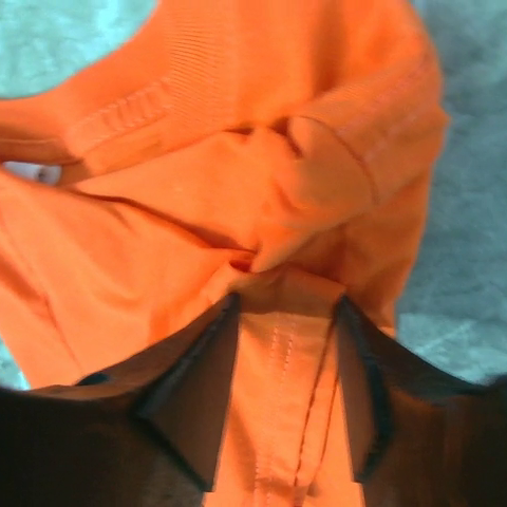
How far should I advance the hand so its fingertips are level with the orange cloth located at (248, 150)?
2.7 cm from the fingertips.
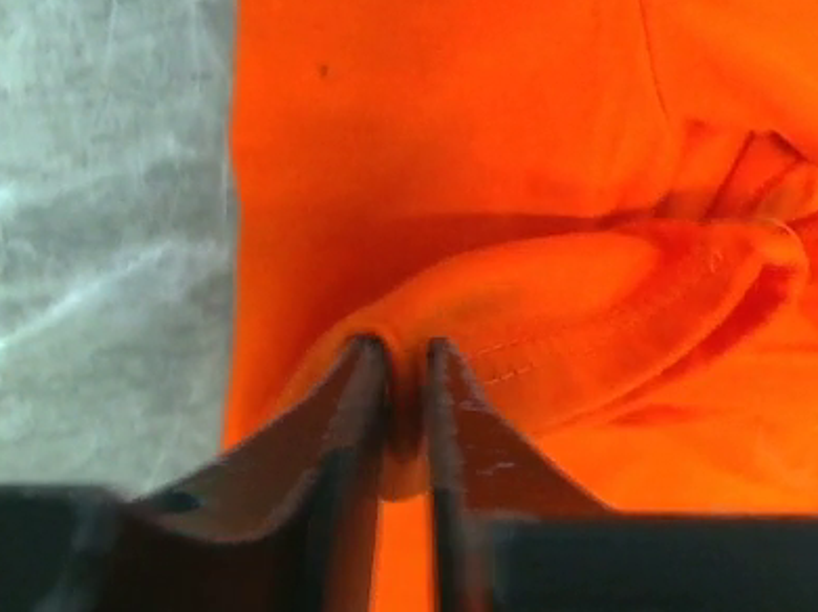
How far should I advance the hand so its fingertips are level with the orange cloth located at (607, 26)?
8.6 cm from the fingertips.
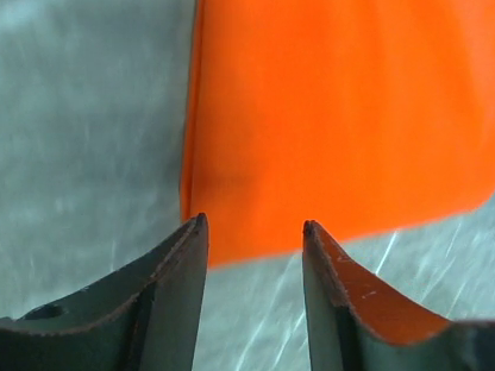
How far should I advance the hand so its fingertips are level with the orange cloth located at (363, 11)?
11.3 cm from the fingertips.
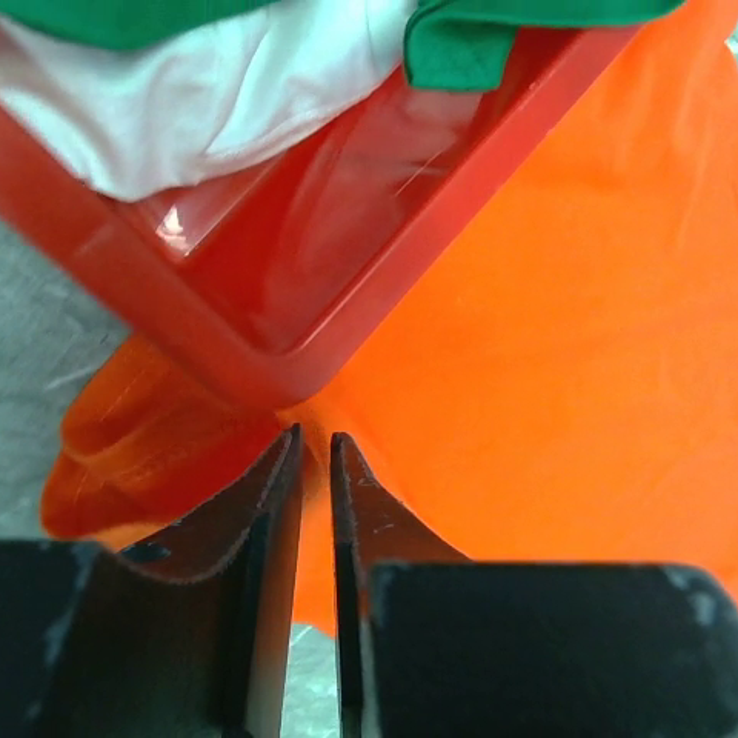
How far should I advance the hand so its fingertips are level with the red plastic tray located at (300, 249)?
4.7 cm from the fingertips.
